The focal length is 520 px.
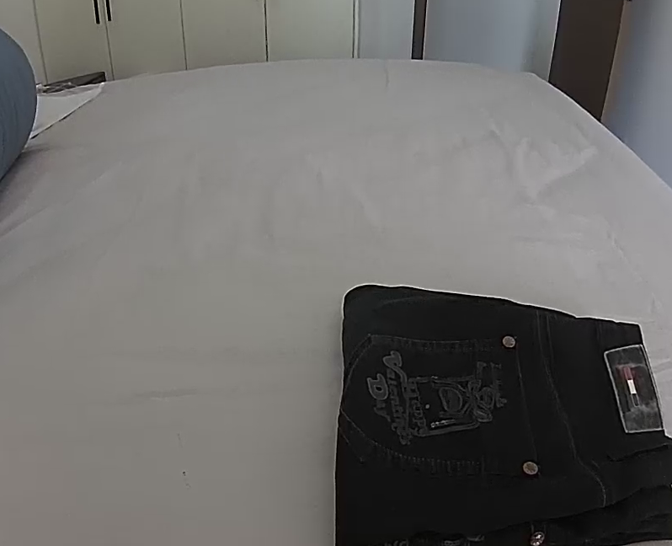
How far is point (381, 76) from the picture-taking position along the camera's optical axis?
1.350 meters

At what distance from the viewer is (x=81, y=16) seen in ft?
7.279

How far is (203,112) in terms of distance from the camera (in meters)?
1.122

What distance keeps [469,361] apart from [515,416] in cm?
6.1

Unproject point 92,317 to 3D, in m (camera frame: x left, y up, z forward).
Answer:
(0.260, -0.036, 0.515)

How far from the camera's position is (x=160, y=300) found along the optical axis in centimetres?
52.9

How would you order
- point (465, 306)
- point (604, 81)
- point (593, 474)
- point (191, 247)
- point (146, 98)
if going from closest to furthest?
point (593, 474), point (465, 306), point (191, 247), point (146, 98), point (604, 81)

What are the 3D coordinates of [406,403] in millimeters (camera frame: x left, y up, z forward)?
(-50, -92, 360)

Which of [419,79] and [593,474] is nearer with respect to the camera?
[593,474]

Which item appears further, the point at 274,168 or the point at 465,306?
the point at 274,168

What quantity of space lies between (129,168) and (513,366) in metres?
0.741

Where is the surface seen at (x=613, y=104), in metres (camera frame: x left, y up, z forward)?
(-1.304, 0.899, 2.202)

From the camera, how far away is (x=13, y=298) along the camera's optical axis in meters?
0.561

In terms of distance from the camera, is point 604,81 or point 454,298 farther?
point 604,81

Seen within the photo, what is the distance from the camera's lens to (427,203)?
0.678 m

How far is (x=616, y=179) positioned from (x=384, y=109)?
490 mm

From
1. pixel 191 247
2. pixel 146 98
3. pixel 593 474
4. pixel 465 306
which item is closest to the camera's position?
pixel 593 474

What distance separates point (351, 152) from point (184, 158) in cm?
28.6

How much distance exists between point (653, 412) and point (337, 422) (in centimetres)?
25.1

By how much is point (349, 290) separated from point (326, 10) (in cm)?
226.2

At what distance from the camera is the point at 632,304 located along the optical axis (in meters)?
0.491

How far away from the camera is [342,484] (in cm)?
31.9

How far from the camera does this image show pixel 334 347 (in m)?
0.451
